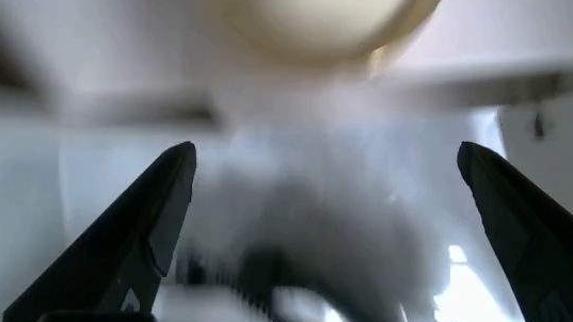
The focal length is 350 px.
The estimated depth of the spot at (426,202) from the camera is 60.3 cm.
The scene depth at the spot at (140,148) is 71.5 cm.
The real-world distance between the spot at (424,246) and the spot at (286,270) is approximately 25.7 cm.
The spot at (451,214) is at a depth of 59.3 cm.
The spot at (286,270) has a depth from the camera of 66.5 cm.
From the viewpoint of this photo, the spot at (10,148) is 65.1 cm away.
